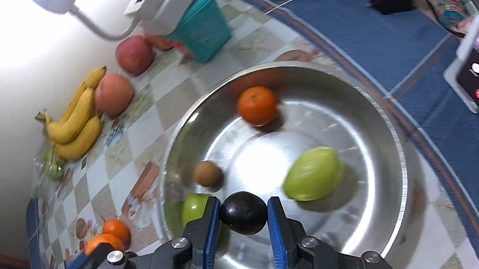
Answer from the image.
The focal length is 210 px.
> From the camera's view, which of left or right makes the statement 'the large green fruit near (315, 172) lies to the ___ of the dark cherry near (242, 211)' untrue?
left
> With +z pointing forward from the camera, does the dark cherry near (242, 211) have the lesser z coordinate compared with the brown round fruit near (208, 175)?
yes
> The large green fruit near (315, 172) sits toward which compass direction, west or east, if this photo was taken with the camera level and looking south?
west
